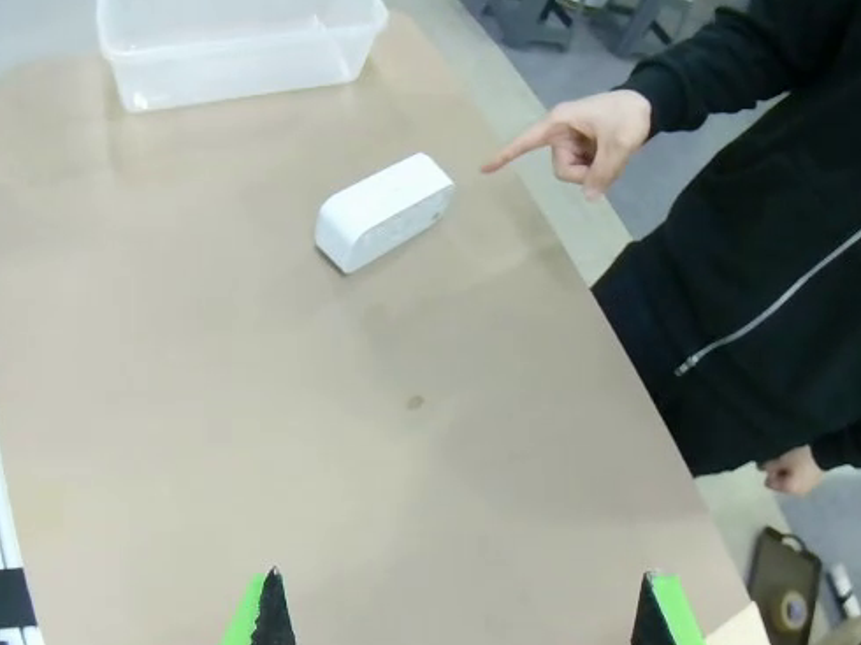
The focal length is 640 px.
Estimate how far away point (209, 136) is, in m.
0.630
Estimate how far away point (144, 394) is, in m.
0.499
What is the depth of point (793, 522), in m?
1.690
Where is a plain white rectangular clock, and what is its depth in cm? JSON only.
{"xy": [383, 211], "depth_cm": 55.1}
